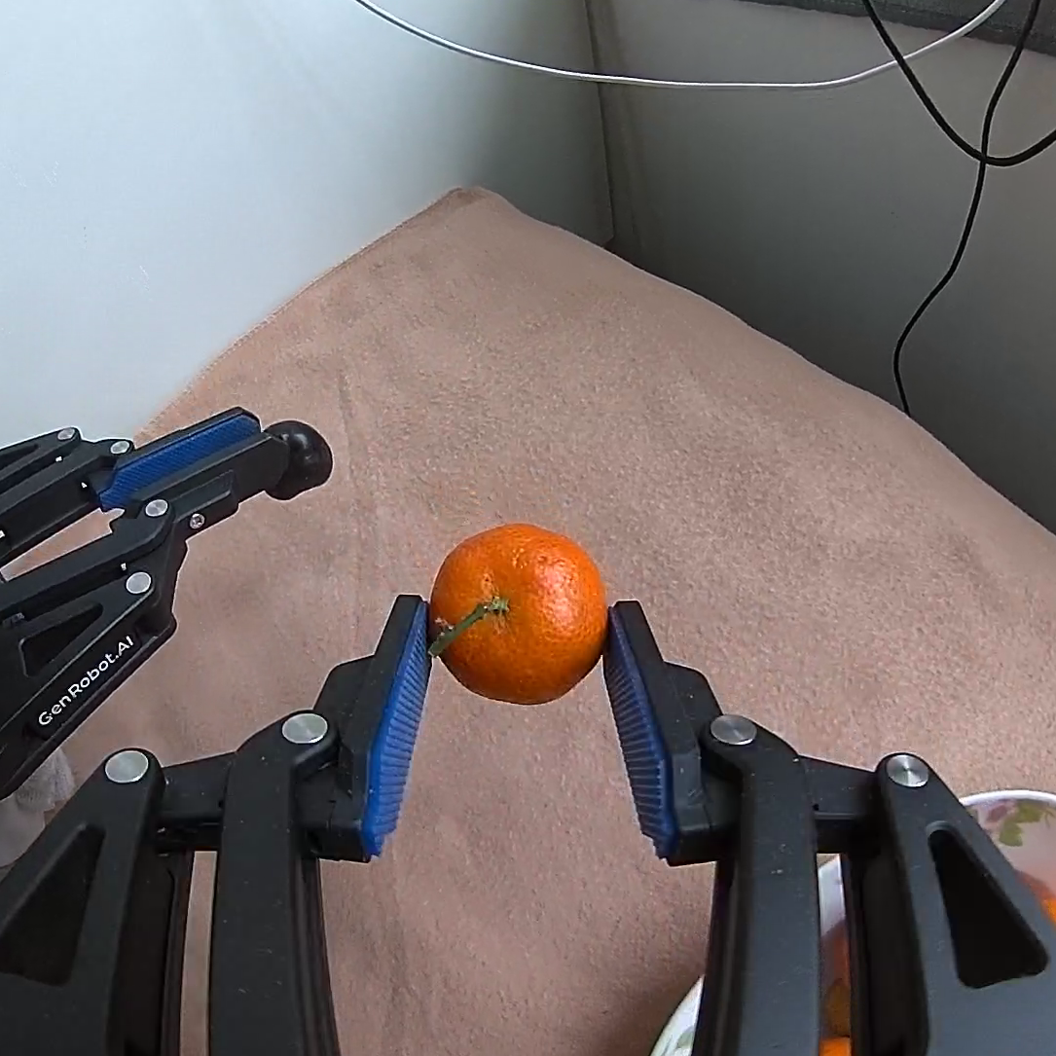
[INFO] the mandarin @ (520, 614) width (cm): 3
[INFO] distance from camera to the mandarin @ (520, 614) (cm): 10
